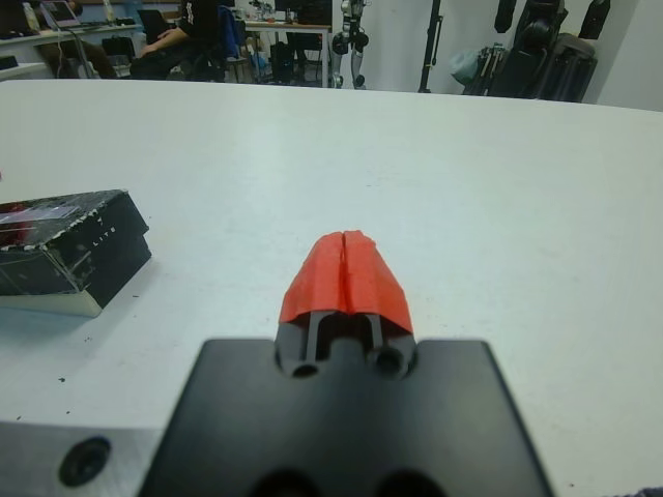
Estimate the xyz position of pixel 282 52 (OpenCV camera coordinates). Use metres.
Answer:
(-0.554, -2.014, 2.871)

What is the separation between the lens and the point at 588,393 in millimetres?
114

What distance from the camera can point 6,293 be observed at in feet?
0.445

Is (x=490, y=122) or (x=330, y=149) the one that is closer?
(x=330, y=149)

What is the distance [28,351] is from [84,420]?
5.0 centimetres

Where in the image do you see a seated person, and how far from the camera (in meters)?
(198,30), 1.969 meters

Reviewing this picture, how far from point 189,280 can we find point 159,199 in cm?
10.7

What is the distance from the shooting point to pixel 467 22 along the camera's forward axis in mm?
2108

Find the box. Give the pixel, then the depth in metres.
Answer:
(73,301), 0.136 metres

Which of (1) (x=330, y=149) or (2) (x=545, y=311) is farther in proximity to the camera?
(1) (x=330, y=149)

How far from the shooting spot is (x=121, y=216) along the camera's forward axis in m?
0.152

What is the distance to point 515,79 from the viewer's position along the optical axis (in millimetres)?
1394

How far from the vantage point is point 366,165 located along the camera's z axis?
294 millimetres

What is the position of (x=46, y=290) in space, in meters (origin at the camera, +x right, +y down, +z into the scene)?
(-0.128, 0.010, 0.132)

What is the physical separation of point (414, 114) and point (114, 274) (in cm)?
42.6

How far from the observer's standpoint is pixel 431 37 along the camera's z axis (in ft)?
6.380

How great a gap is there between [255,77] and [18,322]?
344.9 centimetres

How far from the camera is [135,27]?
2468 mm
